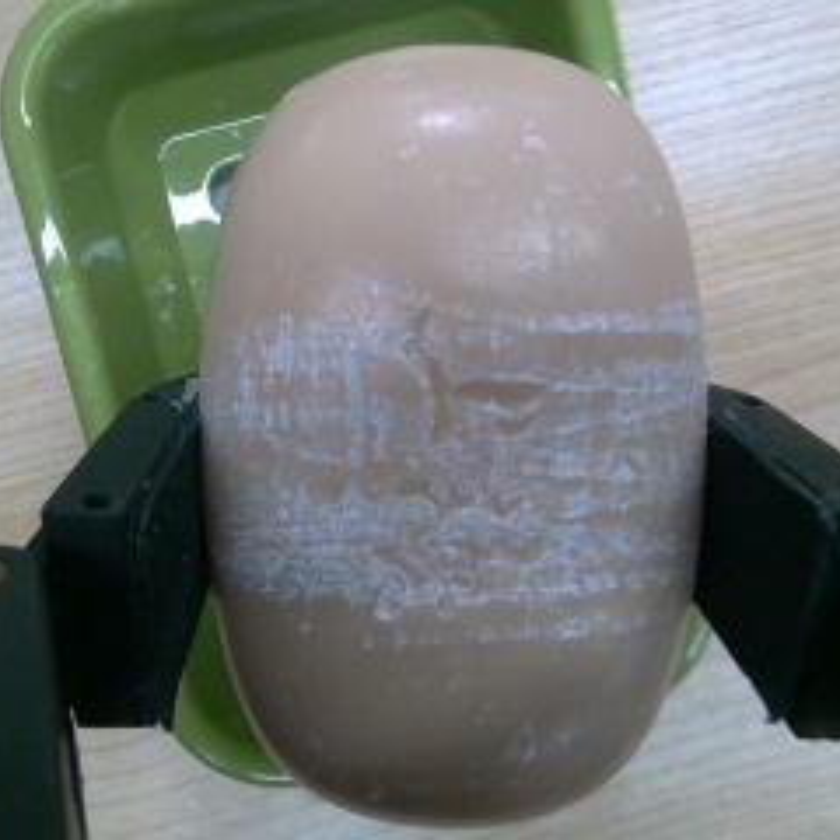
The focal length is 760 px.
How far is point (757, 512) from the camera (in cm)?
7.6
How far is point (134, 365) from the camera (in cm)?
12.6
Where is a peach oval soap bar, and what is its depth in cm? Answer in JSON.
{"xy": [453, 397], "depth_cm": 7.0}
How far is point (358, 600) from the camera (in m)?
0.075
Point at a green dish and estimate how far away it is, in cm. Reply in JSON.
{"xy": [145, 78], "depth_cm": 12.5}
